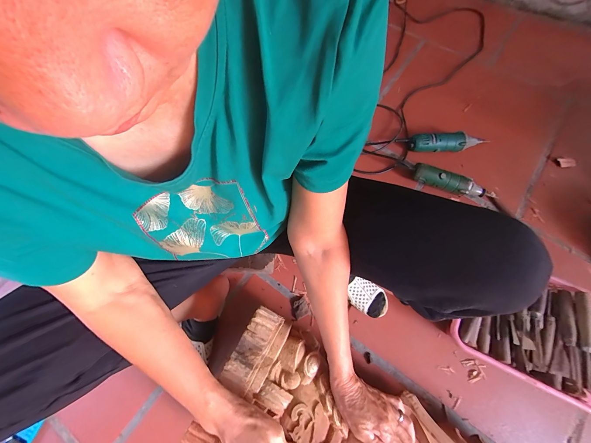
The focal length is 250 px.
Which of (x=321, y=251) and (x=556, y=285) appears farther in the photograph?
(x=556, y=285)

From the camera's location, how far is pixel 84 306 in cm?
27.9

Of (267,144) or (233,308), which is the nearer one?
(267,144)

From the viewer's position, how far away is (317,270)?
356 millimetres

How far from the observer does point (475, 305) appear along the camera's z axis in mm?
251

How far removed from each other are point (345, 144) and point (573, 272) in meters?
0.90

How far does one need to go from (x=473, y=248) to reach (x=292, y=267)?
439mm

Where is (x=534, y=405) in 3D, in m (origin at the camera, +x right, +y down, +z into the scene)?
(0.503, 0.388, 0.530)

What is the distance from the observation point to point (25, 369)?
0.26 metres

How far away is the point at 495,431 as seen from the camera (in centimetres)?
52.9

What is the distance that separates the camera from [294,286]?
636 mm

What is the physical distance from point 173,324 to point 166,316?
15 mm

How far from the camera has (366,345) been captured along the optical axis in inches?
23.12

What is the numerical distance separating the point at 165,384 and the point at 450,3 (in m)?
1.41

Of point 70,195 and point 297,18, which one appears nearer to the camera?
point 297,18

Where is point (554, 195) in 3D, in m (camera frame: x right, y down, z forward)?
(0.768, -0.076, 0.746)

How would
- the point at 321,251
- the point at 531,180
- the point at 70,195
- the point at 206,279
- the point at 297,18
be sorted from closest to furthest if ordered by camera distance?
1. the point at 297,18
2. the point at 70,195
3. the point at 321,251
4. the point at 206,279
5. the point at 531,180

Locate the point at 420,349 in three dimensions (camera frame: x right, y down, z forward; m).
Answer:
(0.293, 0.299, 0.587)

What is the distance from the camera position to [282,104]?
175 mm

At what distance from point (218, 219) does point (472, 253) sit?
0.29 metres

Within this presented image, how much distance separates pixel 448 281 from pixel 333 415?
0.28 meters

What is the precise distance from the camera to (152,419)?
54.0 cm

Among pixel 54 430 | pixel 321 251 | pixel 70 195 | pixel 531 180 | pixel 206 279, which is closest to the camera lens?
pixel 70 195
